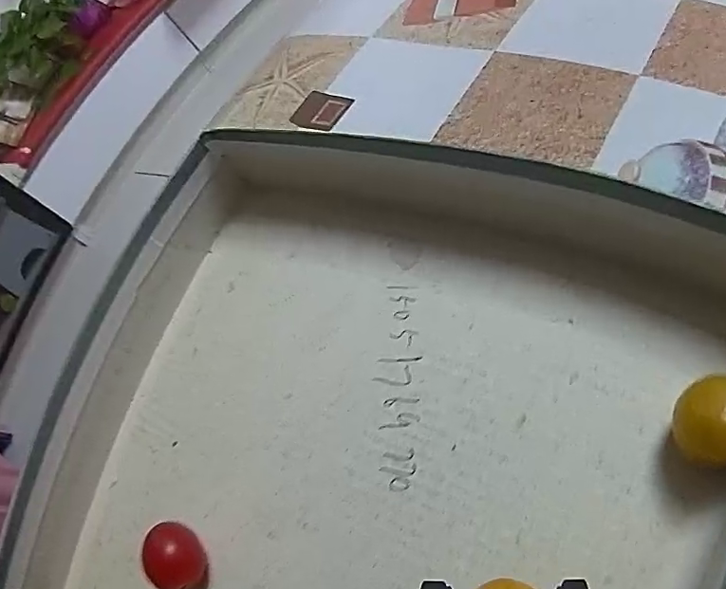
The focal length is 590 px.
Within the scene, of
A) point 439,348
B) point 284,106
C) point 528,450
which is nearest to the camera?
point 528,450

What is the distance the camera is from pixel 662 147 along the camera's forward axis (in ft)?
0.57

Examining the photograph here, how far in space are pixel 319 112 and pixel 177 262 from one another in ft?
0.29

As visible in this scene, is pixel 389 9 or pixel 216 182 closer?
pixel 216 182

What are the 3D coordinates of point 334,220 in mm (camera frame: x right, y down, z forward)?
(-11, -26, 207)

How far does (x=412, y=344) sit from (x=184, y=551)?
0.09 m

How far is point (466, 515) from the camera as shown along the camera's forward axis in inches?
5.47

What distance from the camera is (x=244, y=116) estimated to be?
27.0 cm

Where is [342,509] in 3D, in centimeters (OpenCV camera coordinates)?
(-0.7, 5.9, 15.4)

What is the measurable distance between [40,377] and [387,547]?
1.36 meters

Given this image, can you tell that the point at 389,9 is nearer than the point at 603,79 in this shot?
No

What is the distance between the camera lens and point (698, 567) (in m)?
0.11

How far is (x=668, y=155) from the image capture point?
0.17m

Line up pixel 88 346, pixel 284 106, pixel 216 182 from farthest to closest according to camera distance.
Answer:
pixel 284 106
pixel 216 182
pixel 88 346

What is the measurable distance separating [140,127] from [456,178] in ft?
4.81

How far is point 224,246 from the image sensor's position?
0.752 ft

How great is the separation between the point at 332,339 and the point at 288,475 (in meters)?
0.04

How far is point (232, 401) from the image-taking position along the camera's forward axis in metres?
0.19

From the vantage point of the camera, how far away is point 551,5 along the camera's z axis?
0.24m

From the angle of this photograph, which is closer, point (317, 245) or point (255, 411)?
point (255, 411)

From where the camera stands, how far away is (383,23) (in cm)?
26.8

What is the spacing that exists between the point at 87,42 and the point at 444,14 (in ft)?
4.87

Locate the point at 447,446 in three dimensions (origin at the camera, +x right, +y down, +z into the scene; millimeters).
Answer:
(22, 40, 150)
